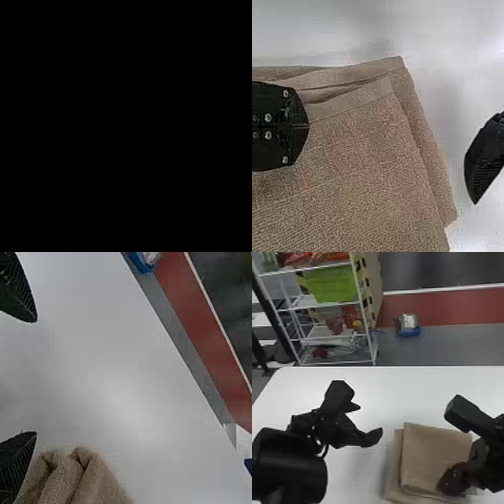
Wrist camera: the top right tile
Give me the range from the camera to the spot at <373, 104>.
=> 244 mm.
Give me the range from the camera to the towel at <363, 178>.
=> 223 mm.
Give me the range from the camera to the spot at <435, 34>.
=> 331 mm.
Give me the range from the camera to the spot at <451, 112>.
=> 312 mm.
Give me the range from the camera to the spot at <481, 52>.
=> 369 mm.
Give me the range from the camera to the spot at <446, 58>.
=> 331 mm.
